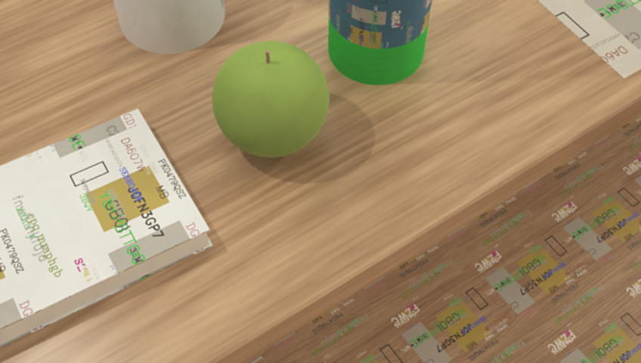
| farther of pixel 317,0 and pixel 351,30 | Pixel 317,0 |
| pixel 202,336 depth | 51.8 cm |
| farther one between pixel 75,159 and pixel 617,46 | Pixel 617,46 |
